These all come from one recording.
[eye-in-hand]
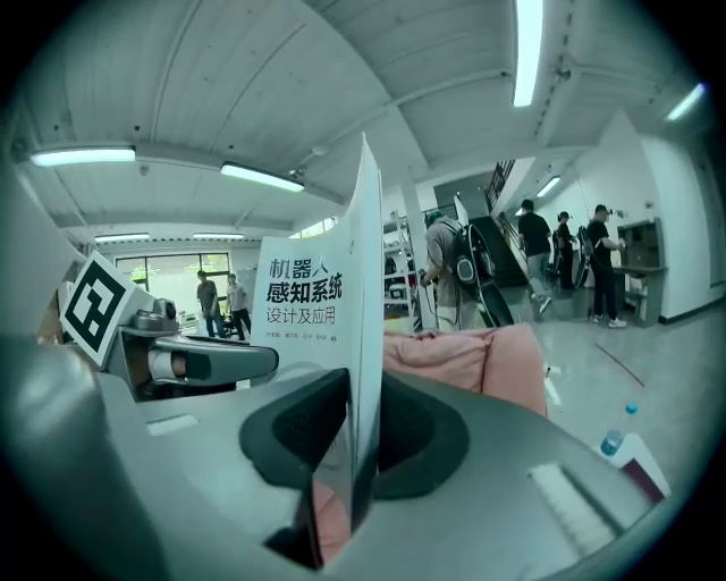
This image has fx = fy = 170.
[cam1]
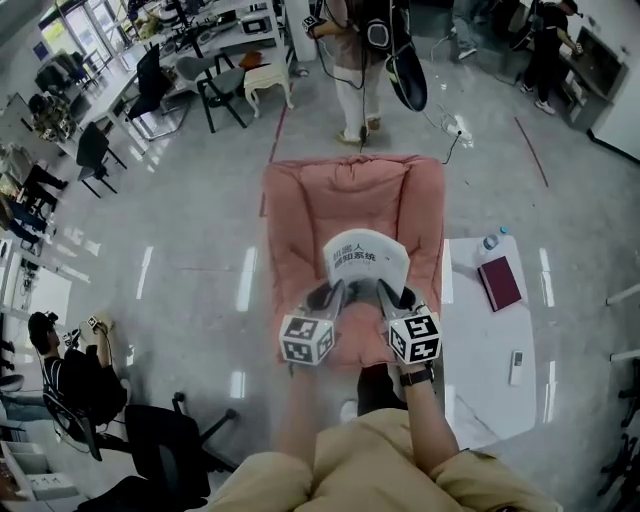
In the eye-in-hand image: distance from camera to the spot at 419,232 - 8.4 ft
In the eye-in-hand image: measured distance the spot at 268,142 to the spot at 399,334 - 7.8 ft
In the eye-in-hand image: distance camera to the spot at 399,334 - 1.9 ft
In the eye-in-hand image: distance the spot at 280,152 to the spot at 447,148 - 7.5 ft
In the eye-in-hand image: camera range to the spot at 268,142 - 4.8 ft
